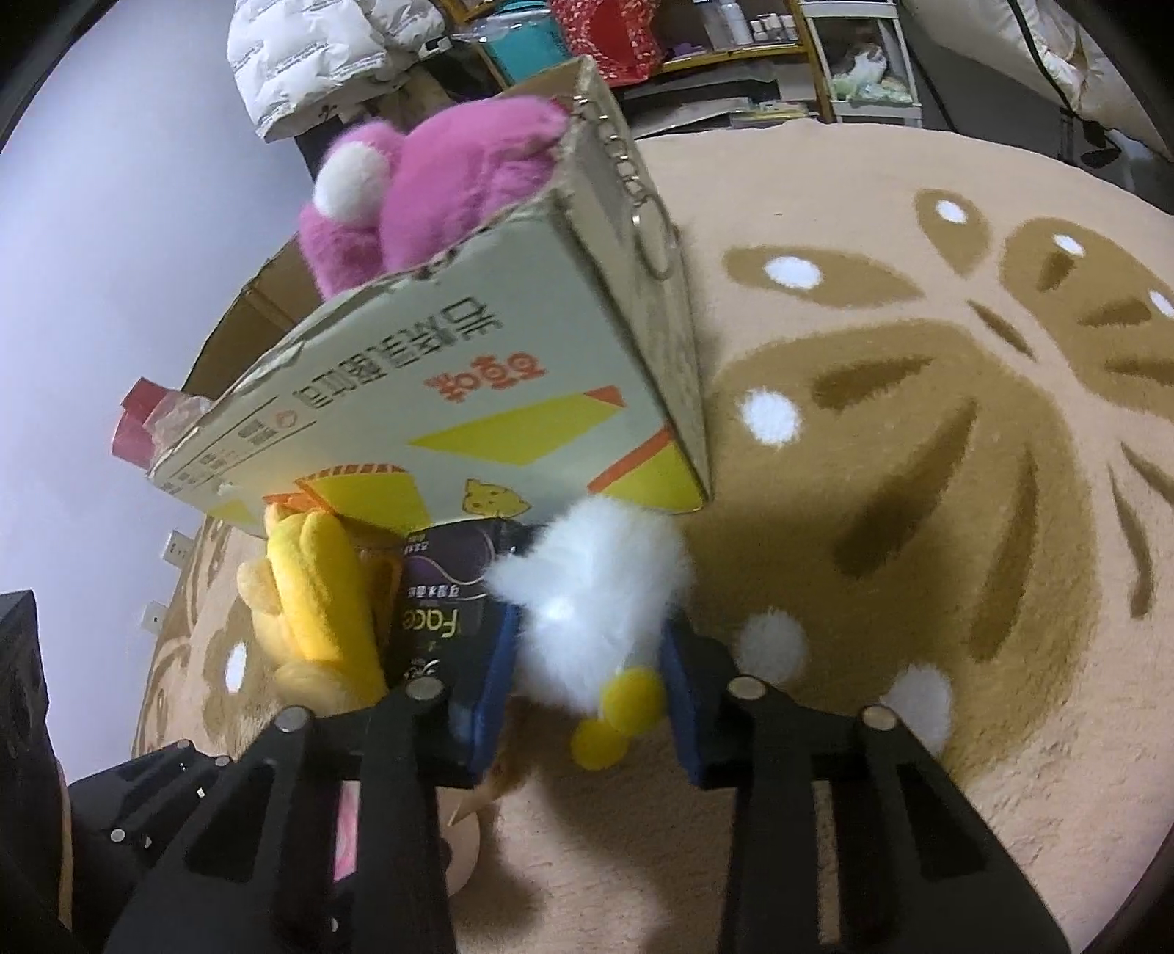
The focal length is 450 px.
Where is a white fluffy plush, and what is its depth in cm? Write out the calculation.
Location: (601, 577)
Opposite edges: (540, 531), (638, 665)
Apparent size = √((638 - 540)² + (665 - 531)²) = 166 px
Actual size ≈ 4.1 cm
Distance from the camera = focal length × actual size / apparent size = 450 × 4.1 / 166 = 11.1 cm
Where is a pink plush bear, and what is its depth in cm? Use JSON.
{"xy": [393, 197], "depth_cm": 6.4}
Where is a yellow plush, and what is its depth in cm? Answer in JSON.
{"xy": [307, 597], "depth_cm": 10.9}
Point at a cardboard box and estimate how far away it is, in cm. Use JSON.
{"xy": [519, 376], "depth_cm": 8.7}
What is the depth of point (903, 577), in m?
0.104
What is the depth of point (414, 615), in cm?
14.4
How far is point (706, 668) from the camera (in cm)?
8.7
